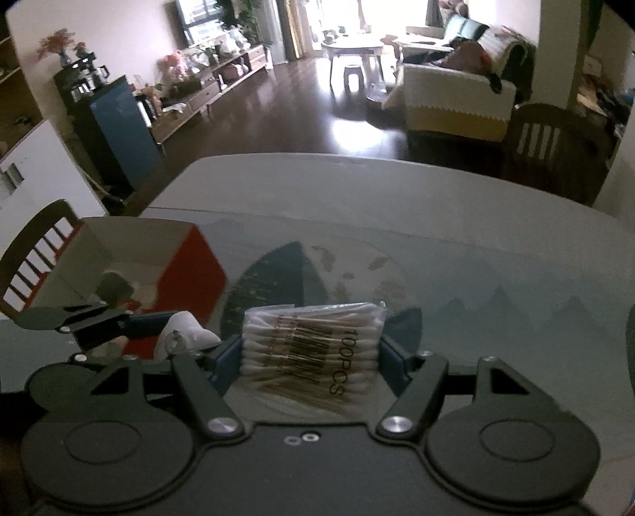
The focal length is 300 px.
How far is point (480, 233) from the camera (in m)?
0.382
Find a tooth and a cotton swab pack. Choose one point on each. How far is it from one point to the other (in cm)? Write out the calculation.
Tooth: at (184, 331), depth ≈ 19.5 cm
Cotton swab pack: at (313, 353), depth ≈ 12.8 cm
Difference across the image ≈ 9.2 cm
Depth difference = 19.5 - 12.8 = 6.7 cm
Distance = √(difference across the image² + depth difference²) = √(9.2² + 6.7²) = 11.4 cm
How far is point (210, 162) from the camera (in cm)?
61.1
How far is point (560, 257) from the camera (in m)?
0.333
